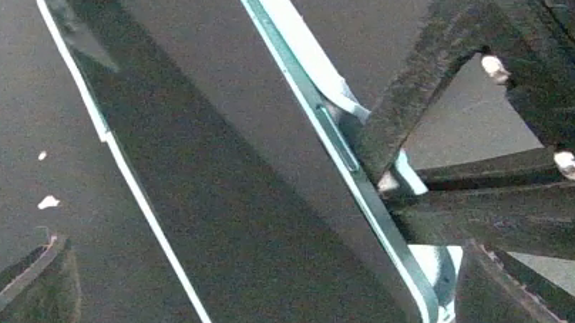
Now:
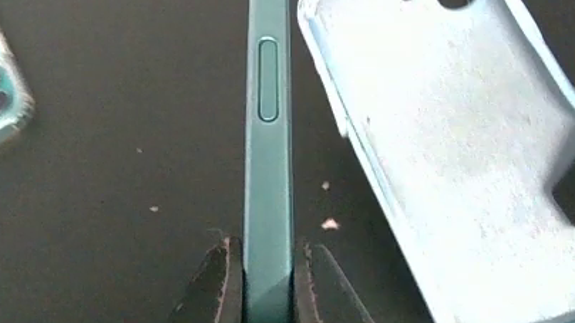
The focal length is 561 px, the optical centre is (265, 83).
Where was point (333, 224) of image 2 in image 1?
[53, 202]
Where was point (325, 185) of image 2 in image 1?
[41, 156]
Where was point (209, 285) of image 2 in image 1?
on the gripper
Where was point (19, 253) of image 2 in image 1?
out of view
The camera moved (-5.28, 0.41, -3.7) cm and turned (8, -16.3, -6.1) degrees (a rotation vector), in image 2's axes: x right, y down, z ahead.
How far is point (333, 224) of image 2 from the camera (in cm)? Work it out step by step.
In image 1: (53, 202)
Lens distortion: small
With the camera's turn undone = (53, 202) rotated by (-8, 16.3, 6.1) degrees = (202, 262)
Parallax in x = 202 - 333 = -131 px
Pixels from centre = 202 - 265 = -63 px
Depth = (focal length * move right - pixels from centre * move ahead) / parallax = (561 * (-5.28) - (-63) * (-3.7)) / (-131) = (-2962.08 - 233.1) / (-131) = -3195.18 / (-131) = 24.4 cm
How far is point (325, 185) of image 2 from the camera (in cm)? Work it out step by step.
In image 1: (41, 156)
Lens distortion: small
With the camera's turn undone = (41, 156) rotated by (-8, 16.3, 6.1) degrees = (198, 215)
Parallax in x = 198 - 325 = -127 px
Pixels from centre = 198 - 265 = -67 px
Depth = (focal length * move right - pixels from centre * move ahead) / parallax = (561 * (-5.28) - (-67) * (-3.7)) / (-127) = (-2962.08 - 247.9) / (-127) = -3209.98 / (-127) = 25.3 cm
